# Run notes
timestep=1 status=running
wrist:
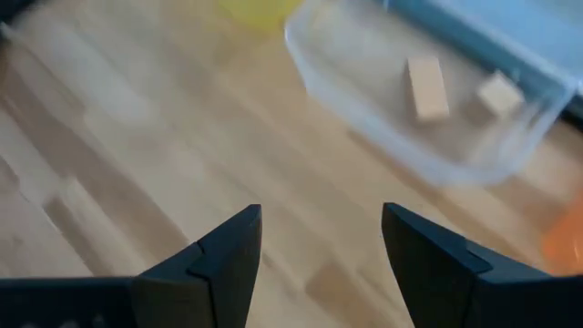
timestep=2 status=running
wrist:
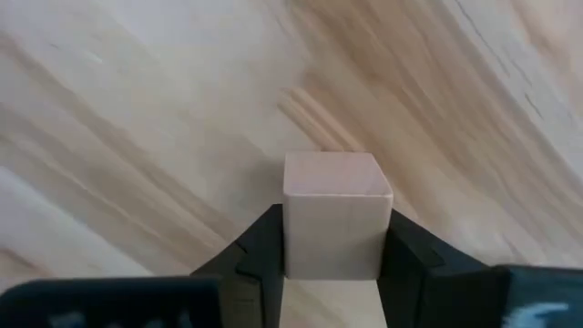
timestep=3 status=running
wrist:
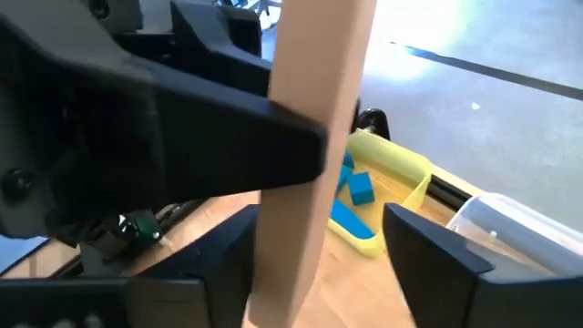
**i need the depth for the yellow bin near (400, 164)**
Around 38.0 cm.

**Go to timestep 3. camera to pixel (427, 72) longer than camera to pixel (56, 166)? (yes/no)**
Yes

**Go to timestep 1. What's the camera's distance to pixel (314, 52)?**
Close to 31.9 cm.

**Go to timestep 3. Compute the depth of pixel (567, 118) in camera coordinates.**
Pixel (567, 118) sits about 134.0 cm away.

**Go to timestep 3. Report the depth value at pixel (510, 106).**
148.5 cm or so.

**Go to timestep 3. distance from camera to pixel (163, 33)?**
Looks like 9.9 cm.

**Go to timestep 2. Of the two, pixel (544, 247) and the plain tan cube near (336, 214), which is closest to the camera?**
The plain tan cube near (336, 214) is closest.

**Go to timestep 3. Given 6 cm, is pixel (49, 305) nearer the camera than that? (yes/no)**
Yes

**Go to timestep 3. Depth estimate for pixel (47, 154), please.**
About 7.5 cm.

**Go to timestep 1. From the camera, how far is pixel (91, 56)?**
Around 34.3 cm.

